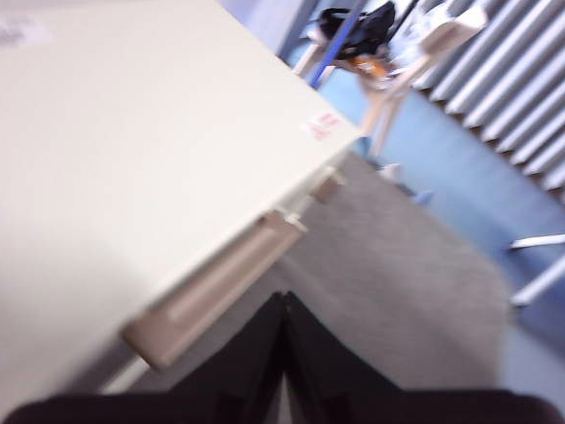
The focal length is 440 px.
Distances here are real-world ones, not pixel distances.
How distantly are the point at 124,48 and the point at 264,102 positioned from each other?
11.3cm

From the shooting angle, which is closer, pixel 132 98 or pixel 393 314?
pixel 132 98

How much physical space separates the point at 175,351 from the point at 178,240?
60 mm

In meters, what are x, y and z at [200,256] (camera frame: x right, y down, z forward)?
(-0.046, 0.025, 0.248)

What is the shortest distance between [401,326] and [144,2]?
17.88 inches

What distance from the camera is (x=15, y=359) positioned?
0.177 metres

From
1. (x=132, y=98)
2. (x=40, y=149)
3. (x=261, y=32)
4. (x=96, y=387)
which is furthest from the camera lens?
(x=261, y=32)

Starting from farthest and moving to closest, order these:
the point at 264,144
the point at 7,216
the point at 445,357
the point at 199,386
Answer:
the point at 445,357 → the point at 264,144 → the point at 7,216 → the point at 199,386

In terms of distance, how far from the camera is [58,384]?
18.8 centimetres

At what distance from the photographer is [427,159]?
2.608 m

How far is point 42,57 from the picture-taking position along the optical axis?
0.939 ft

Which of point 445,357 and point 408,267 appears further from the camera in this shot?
point 408,267

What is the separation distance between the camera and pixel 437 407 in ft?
0.177

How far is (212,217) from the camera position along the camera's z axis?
0.879 feet

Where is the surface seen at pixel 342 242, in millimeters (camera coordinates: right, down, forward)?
(83, 42, 607)

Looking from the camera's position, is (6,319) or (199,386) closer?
(199,386)

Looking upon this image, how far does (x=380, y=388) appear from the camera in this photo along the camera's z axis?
0.256ft

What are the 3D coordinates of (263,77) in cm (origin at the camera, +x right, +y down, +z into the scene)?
(-1.7, -11.9, 39.1)

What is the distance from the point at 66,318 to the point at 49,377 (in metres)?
0.026

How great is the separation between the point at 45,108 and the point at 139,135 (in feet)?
0.177

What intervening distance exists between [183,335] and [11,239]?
93 mm

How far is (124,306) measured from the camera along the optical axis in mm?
211

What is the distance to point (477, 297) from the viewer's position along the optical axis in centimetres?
65.9
